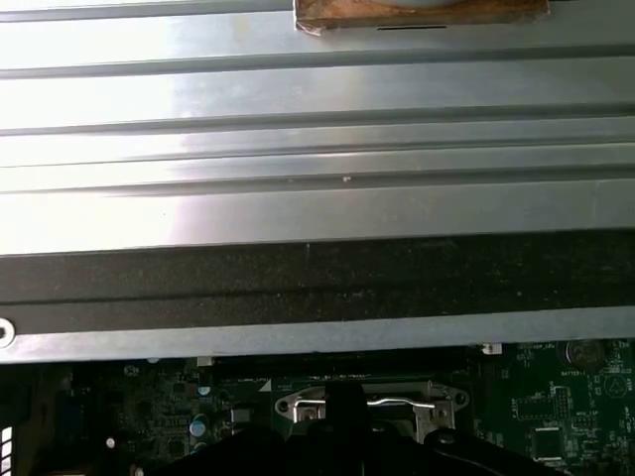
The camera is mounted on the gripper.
Pixel (98, 270) has a depth from the camera of 2.6in.
Pixel (299, 358) has a depth from the camera of 8.2in.
Pixel (236, 214) has a depth from the camera of 9.8in.
